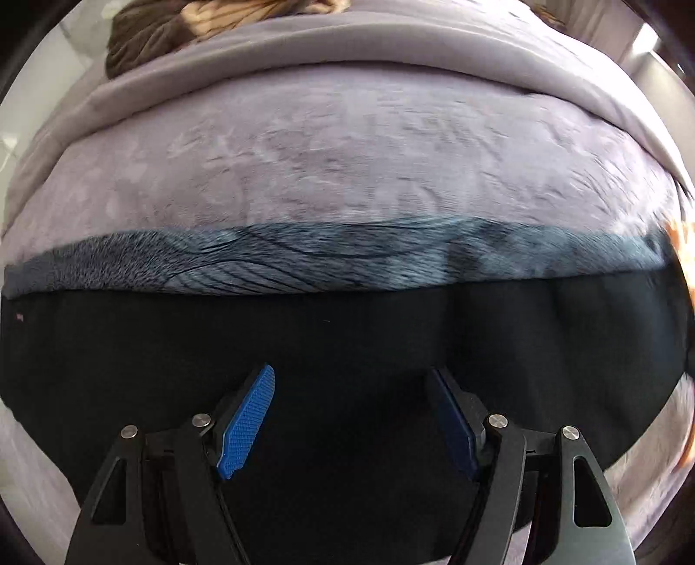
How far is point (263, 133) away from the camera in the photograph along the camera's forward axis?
0.16 meters

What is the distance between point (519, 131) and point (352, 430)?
0.24 meters

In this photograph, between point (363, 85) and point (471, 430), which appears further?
point (363, 85)

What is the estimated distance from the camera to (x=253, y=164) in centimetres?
15.5

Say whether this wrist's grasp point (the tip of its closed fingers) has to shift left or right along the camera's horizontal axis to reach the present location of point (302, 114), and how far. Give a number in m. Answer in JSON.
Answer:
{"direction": "left", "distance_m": 0.036}

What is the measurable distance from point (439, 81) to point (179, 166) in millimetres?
232

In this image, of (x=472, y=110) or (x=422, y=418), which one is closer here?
(x=422, y=418)

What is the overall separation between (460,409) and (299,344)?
0.266 ft

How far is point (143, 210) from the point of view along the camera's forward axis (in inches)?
6.05

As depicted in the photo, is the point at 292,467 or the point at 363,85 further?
the point at 363,85

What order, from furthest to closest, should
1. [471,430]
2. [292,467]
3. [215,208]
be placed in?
1. [215,208]
2. [292,467]
3. [471,430]

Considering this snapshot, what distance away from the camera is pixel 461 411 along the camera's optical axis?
0.267 feet

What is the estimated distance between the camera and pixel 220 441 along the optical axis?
67mm

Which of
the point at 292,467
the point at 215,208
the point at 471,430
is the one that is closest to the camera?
the point at 471,430

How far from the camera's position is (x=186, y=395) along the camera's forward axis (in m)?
0.12

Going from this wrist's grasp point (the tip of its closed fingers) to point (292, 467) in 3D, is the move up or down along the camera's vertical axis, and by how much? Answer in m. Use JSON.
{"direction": "down", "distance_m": 0.048}

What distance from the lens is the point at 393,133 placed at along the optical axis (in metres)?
0.15

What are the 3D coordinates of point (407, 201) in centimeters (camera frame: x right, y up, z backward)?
(3.3, 5.5, -14.8)

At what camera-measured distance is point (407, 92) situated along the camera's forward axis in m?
0.17

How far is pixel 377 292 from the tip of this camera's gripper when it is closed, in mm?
39

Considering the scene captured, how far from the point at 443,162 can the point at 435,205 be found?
0.04 metres

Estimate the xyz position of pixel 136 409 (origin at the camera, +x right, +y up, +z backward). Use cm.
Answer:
(-12.8, -6.8, -11.0)

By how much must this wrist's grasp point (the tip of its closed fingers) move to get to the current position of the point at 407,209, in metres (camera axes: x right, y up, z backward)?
(0.033, 0.084, -0.016)

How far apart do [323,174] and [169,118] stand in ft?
0.67

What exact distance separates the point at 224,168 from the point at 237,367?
5.22 inches

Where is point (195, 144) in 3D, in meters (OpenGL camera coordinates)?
(-0.128, 0.123, -0.167)

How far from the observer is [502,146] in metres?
0.15
